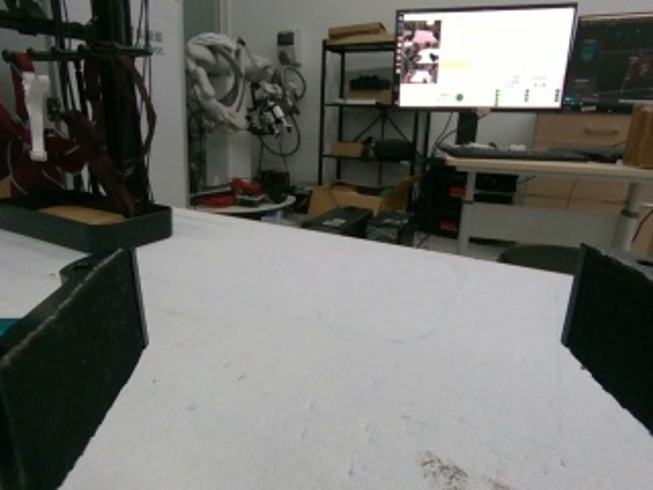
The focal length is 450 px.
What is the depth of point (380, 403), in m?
0.215
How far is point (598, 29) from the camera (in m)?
1.517
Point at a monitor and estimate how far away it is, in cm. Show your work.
Position in the image: (482, 56)
Edges: (394, 57), (568, 57)
Apparent size = 568 - 394 = 174 px
Actual size ≈ 59.3 cm
Depth = focal length · actual size / apparent size = 450 · 59.3 / 174 = 153.4 cm
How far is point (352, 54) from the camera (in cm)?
318.0
